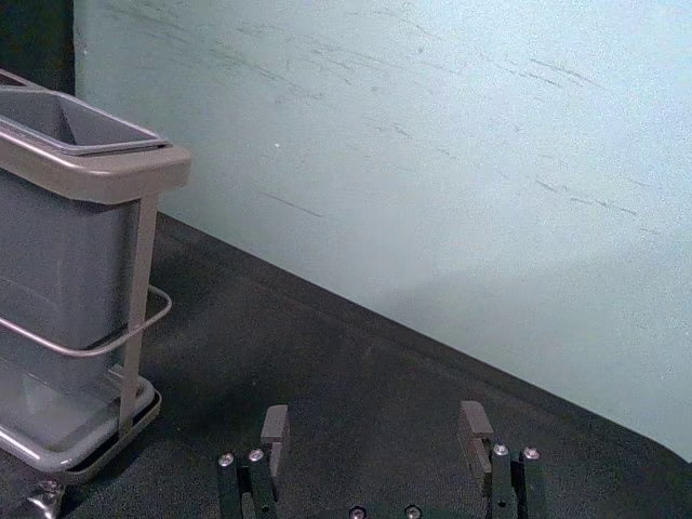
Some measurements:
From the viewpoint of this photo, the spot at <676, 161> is 21.9 in away.
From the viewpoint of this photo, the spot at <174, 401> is 10.6 in away.
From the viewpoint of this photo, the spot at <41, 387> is 9.2 in away.
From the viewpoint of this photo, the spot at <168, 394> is 10.7 in away.
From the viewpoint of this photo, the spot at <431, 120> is 24.8 in away.
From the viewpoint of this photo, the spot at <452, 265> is 27.5 in away.
